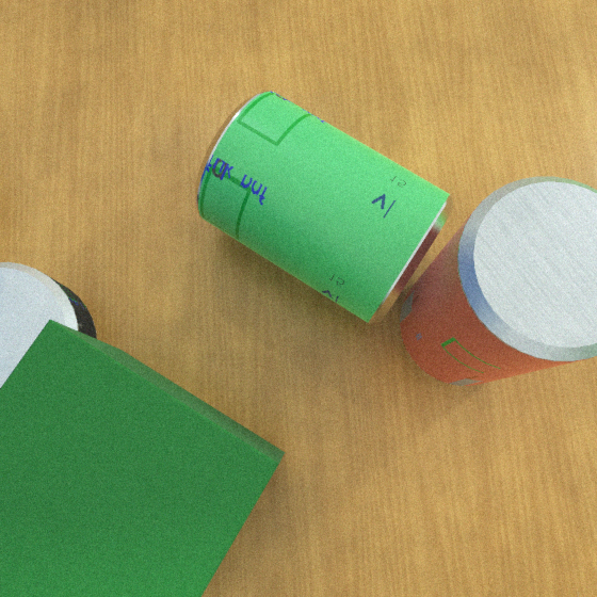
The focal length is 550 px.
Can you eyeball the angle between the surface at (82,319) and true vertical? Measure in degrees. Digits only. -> 0
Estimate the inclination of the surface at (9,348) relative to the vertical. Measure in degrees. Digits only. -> 90
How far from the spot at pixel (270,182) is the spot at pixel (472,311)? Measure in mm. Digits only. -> 109
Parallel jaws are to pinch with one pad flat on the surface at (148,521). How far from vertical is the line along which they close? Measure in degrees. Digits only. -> 0
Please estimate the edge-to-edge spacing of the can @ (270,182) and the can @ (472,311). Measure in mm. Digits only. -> 5
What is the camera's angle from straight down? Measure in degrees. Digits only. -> 13
